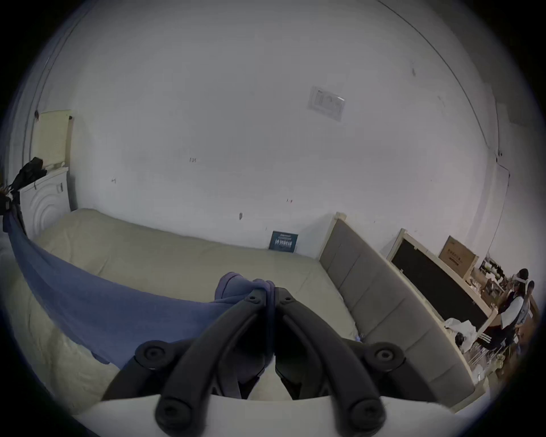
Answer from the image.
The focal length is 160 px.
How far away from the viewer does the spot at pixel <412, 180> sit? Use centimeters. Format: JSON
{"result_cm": 104.0}
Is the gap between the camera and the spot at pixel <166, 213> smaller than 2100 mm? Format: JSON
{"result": true}
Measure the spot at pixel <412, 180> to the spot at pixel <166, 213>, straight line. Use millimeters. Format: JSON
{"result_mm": 1928}
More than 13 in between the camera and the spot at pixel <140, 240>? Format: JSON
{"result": true}
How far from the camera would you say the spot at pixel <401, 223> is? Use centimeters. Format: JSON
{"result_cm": 120.6}
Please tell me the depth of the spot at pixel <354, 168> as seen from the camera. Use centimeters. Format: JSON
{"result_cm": 94.5}
